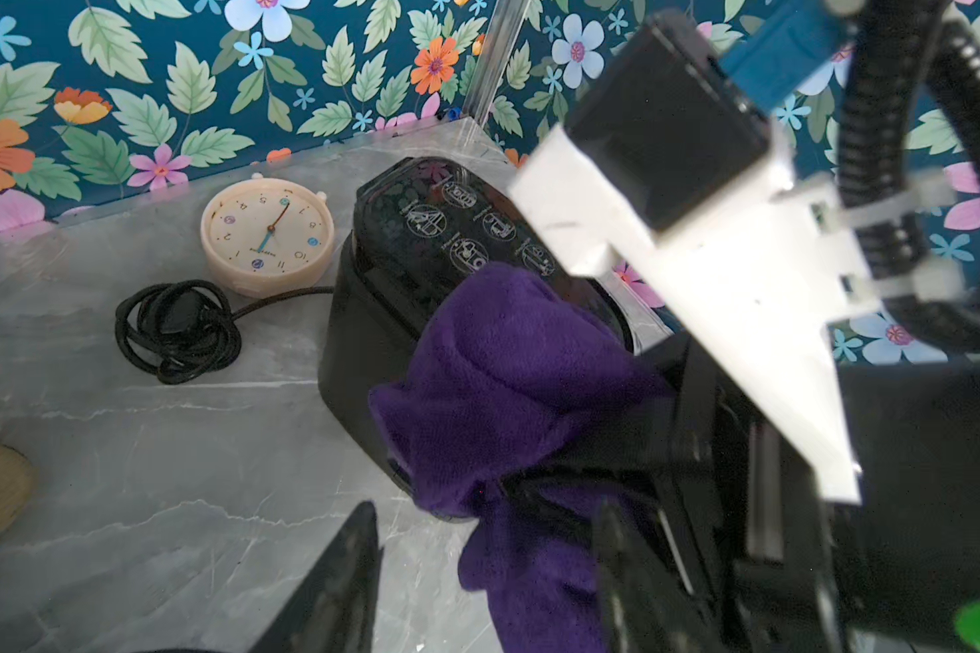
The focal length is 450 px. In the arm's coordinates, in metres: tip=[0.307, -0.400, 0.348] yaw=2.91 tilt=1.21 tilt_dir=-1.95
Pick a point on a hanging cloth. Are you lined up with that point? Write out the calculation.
Hanging cloth: at (498, 363)
Spot straight below the gripper: (345, 634)
Gap right in the image ≈ 0.007 m
Gap up in the image ≈ 0.044 m
Image right, in the arm's axes = (cos(yaw), sin(yaw)) = (cos(2.91), sin(2.91)) = (-0.973, 0.230)
Image up, in the arm's axes = (-sin(yaw), cos(yaw)) = (-0.230, -0.973)
Move = gap right × image right + gap up × image up = 0.007 × (-0.973, 0.230) + 0.044 × (-0.230, -0.973) = (-0.017, -0.041) m
New position = tip + move = (0.307, -0.400) + (-0.017, -0.041) = (0.290, -0.441) m
Length of the move = √((-0.017)² + (-0.041)²) = 0.044 m
Lined up (within 0.02 m)? 0.044 ≥ 0.02, so no
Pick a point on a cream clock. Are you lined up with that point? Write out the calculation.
Cream clock: at (268, 236)
Spot straight below the gripper: (345, 634)
Gap right in the image ≈ -0.143 m
Gap up in the image ≈ 0.302 m
Image right, in the arm's axes = (cos(yaw), sin(yaw)) = (cos(2.91), sin(2.91)) = (-0.973, 0.230)
Image up, in the arm's axes = (-sin(yaw), cos(yaw)) = (-0.230, -0.973)
Move = gap right × image right + gap up × image up = -0.143 × (-0.973, 0.230) + 0.302 × (-0.230, -0.973) = (0.070, -0.327) m
New position = tip + move = (0.307, -0.400) + (0.070, -0.327) = (0.377, -0.727) m
Length of the move = √(0.070² + (-0.327)²) = 0.334 m
Lined up (within 0.02 m)? 0.334 ≥ 0.02, so no
